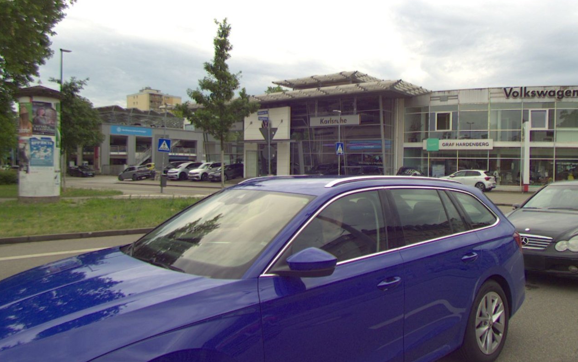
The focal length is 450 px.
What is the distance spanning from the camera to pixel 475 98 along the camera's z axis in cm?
3325

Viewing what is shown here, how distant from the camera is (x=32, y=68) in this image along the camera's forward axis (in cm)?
2577

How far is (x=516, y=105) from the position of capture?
33200 mm

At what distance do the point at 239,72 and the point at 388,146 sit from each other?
896 inches

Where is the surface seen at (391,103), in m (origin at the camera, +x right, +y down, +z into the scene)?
(8.47, -6.12, 36.87)

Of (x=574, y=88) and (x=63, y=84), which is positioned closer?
(x=63, y=84)

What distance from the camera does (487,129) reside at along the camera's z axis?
3628 cm

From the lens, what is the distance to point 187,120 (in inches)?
647

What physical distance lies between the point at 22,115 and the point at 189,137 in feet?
205

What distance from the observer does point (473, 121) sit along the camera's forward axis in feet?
122

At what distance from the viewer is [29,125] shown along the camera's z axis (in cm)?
1680

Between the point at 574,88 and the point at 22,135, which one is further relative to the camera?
the point at 574,88

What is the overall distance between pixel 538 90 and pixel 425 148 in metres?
8.91

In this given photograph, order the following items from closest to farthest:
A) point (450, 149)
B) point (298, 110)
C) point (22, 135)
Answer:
1. point (22, 135)
2. point (450, 149)
3. point (298, 110)

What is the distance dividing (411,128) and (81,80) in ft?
81.1

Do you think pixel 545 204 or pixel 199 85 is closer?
pixel 545 204

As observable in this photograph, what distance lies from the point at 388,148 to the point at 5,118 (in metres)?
26.6

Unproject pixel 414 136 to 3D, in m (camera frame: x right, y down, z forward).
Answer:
(10.22, -3.47, 36.56)

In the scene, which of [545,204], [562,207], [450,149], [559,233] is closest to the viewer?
[559,233]

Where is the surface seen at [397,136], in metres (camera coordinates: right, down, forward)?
(8.83, -3.48, 36.67)

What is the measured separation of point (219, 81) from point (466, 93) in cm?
2323

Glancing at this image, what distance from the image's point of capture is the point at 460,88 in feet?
111

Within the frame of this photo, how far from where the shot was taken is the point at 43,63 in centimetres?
2681
